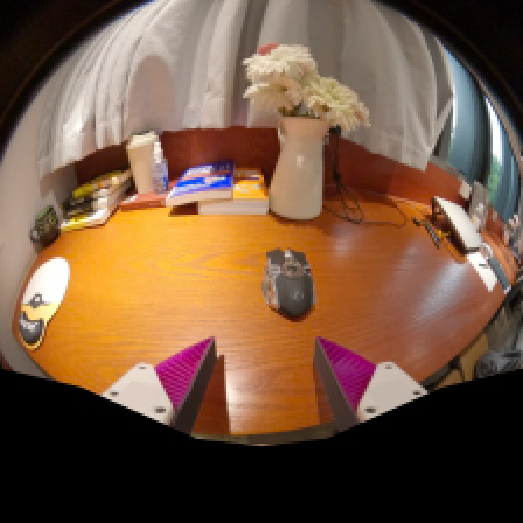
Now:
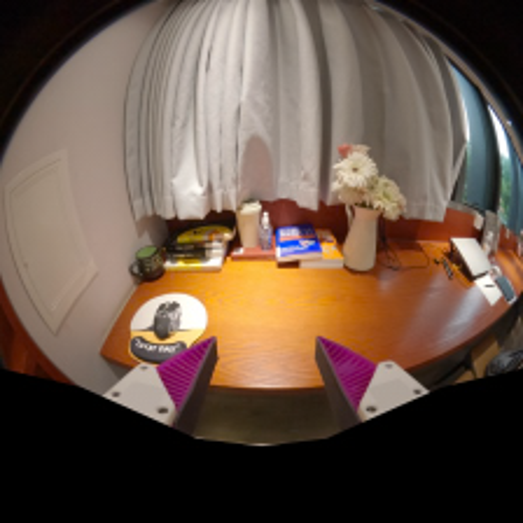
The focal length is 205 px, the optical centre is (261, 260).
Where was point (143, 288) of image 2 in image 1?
[40, 255]
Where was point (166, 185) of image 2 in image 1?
[58, 133]
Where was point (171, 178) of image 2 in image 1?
[63, 124]
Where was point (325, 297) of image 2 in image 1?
[223, 258]
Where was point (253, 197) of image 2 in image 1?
[149, 128]
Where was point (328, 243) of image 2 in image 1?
[248, 182]
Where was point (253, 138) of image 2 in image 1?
[148, 59]
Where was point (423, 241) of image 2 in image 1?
[397, 198]
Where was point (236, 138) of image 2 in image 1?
[129, 64]
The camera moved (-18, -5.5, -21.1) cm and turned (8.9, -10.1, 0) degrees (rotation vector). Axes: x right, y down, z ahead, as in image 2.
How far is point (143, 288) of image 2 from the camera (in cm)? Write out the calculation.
Same point in image 1: (40, 255)
Lens distortion: too large to triangulate
Depth ≈ 60.5 cm
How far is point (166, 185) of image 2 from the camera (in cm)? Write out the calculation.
Same point in image 1: (58, 133)
Lens distortion: too large to triangulate
Depth ≈ 52.1 cm
